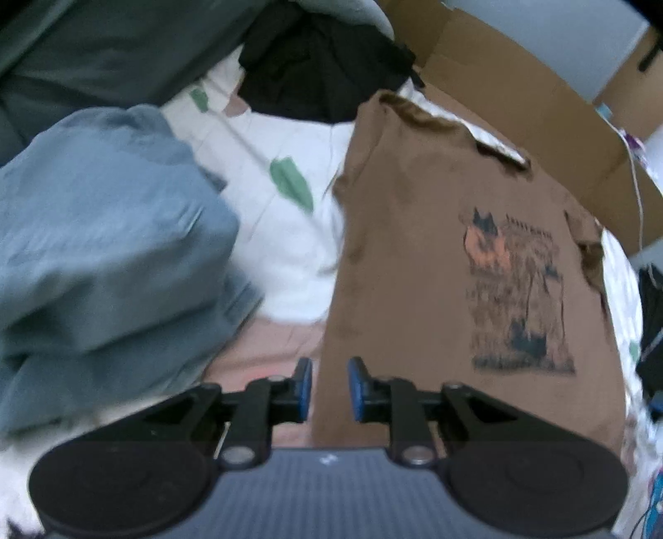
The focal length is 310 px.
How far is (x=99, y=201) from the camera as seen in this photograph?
13.6 centimetres

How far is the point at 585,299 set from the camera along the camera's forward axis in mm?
368

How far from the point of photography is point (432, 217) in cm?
33.7

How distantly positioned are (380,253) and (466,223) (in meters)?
0.141

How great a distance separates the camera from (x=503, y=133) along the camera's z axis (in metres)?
0.576

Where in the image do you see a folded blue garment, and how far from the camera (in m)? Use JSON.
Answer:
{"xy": [104, 249], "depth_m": 0.120}

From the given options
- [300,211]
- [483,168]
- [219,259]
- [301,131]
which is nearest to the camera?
[219,259]

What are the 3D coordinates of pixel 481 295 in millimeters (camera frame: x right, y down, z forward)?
(165, 8, 315)

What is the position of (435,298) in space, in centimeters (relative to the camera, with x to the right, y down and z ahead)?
(10.3, 1.0, 29.7)

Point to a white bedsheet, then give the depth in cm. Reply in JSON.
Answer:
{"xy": [282, 232], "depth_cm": 28.4}

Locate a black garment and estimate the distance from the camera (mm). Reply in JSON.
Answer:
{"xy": [319, 62], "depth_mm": 342}

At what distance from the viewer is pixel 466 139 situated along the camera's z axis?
1.401ft

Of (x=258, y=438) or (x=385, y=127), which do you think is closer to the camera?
(x=258, y=438)

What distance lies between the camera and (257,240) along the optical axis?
276 mm

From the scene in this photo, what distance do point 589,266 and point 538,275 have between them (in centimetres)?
17.1

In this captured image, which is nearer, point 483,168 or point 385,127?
point 385,127

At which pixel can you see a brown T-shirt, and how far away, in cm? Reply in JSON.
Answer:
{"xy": [435, 249], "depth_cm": 32.2}

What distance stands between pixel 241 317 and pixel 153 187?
123 millimetres

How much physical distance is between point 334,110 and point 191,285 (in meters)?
0.301

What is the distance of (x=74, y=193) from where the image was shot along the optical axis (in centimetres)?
13.0

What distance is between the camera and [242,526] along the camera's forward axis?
38 mm
